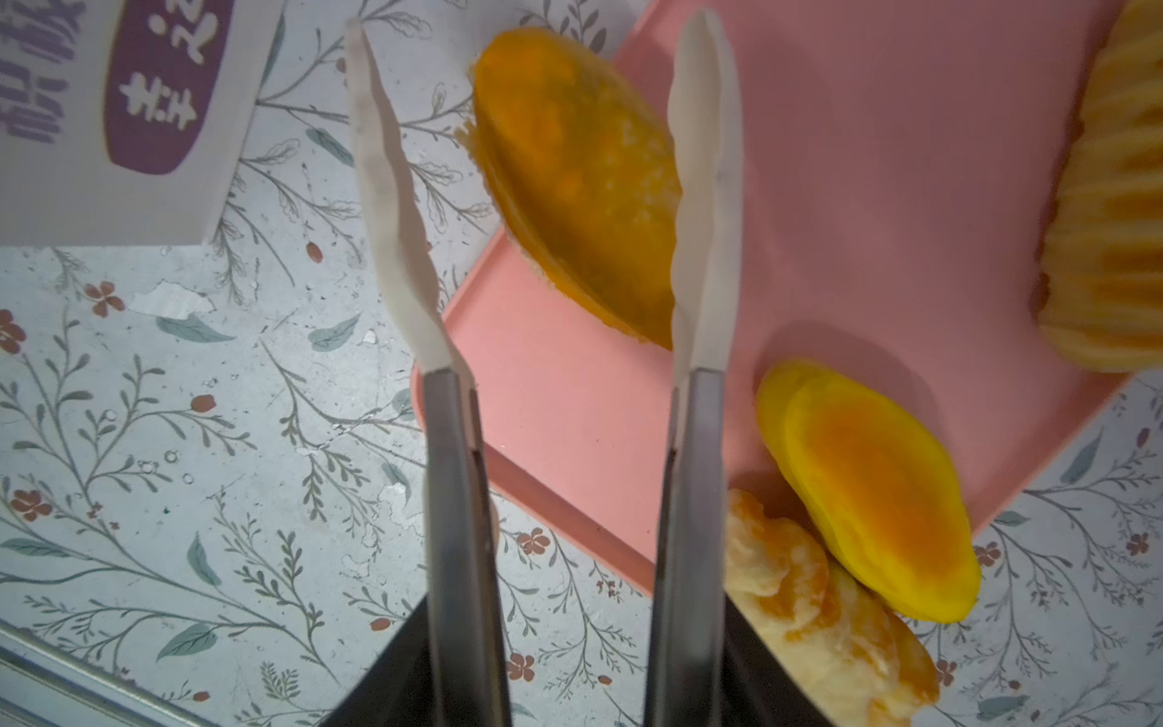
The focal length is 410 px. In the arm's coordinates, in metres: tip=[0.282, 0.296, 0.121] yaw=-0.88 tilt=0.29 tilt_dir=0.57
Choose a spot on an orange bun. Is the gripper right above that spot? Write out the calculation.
Orange bun: at (579, 176)
Spot straight below the gripper: (565, 427)
Gap right in the image ≈ 0.003 m
Gap up in the image ≈ 0.091 m
Image right, in the arm's axes = (cos(yaw), sin(yaw)) = (cos(-0.88), sin(-0.88)) = (0.637, -0.771)
Image up, in the arm's axes = (-sin(yaw), cos(yaw)) = (0.771, 0.637)
Move = gap right × image right + gap up × image up = 0.003 × (0.637, -0.771) + 0.091 × (0.771, 0.637) = (0.072, 0.056) m
New position = tip + move = (0.282, 0.296) + (0.072, 0.056) = (0.354, 0.352) m
Length of the move = √(0.072² + 0.056²) = 0.091 m
Lined up (within 0.02 m)? 0.091 ≥ 0.02, so no
